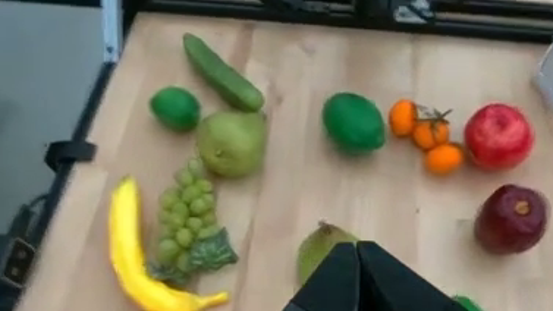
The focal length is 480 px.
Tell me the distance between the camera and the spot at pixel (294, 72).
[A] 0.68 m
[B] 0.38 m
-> A
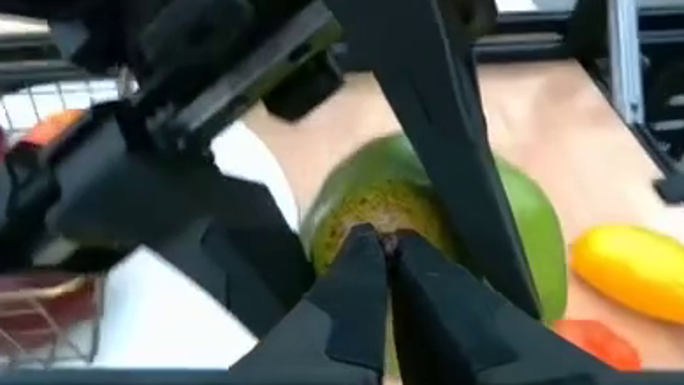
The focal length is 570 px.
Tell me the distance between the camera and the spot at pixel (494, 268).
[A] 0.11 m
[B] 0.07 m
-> A
